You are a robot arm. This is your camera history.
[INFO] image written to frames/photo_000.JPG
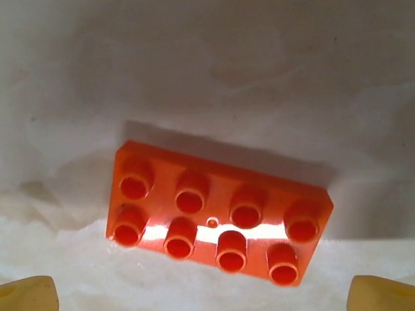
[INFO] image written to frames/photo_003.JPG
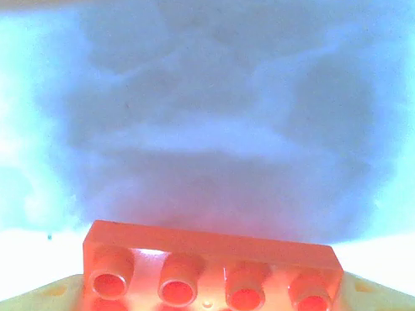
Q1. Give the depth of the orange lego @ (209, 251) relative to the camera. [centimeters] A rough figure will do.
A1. 8 cm

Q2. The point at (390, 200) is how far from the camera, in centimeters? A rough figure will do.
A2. 10 cm

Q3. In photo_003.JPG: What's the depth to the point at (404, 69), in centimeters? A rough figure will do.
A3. 8 cm

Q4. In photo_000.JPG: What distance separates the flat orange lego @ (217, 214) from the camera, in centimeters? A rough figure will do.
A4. 10 cm

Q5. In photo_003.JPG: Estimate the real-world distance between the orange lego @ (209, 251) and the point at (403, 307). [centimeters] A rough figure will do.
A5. 4 cm

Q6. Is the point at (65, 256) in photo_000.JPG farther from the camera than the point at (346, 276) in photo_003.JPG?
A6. Yes

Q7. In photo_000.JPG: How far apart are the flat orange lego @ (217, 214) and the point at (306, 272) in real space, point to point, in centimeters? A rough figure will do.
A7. 4 cm

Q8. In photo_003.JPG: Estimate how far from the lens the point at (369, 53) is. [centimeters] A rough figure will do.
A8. 8 cm

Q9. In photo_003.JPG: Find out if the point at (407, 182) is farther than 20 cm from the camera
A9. No

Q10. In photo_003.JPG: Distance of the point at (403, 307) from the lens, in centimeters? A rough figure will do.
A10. 7 cm

